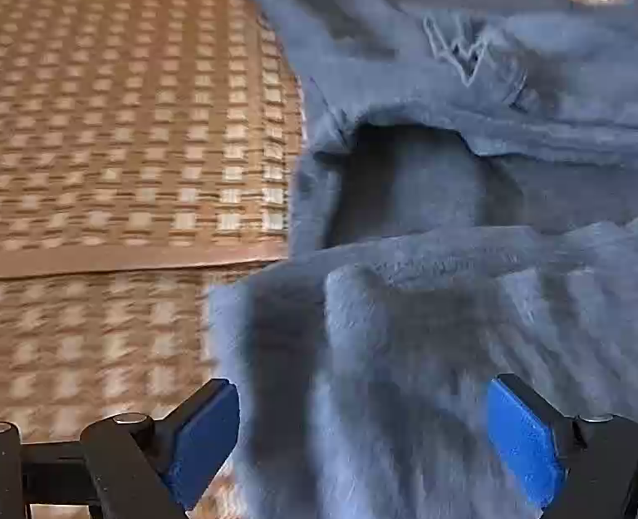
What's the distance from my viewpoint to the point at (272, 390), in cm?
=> 19.6
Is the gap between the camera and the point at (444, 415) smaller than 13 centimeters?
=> No.
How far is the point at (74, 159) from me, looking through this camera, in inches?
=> 11.3
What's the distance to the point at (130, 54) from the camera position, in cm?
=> 34.3
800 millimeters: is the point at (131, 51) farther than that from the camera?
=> No.
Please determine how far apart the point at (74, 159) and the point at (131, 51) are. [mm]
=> 94
